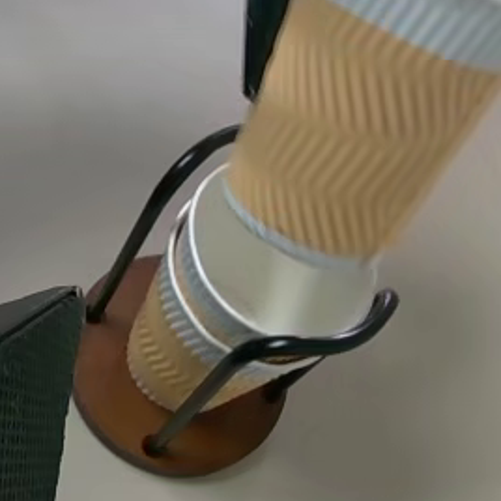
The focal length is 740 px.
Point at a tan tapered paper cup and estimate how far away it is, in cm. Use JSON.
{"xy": [404, 40], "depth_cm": 17.6}
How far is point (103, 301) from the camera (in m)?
0.313
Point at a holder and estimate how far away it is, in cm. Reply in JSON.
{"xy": [146, 432], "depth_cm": 31.1}
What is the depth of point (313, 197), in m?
0.211
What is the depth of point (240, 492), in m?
0.320
